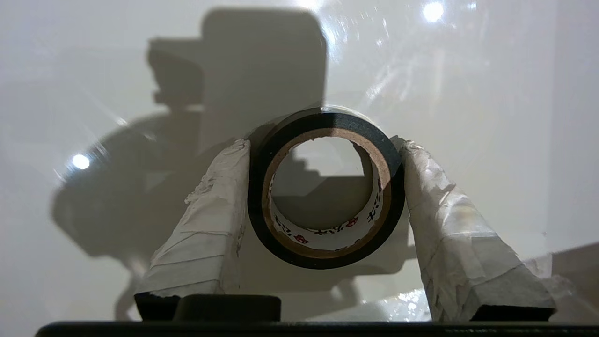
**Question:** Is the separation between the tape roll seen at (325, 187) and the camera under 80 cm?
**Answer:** yes

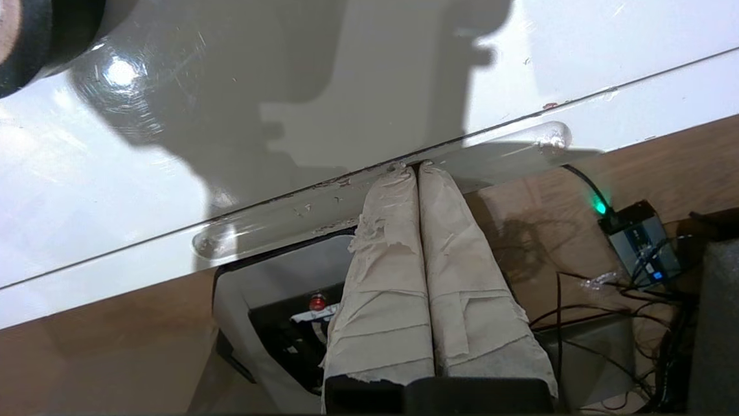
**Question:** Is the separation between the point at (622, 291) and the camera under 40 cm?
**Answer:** no

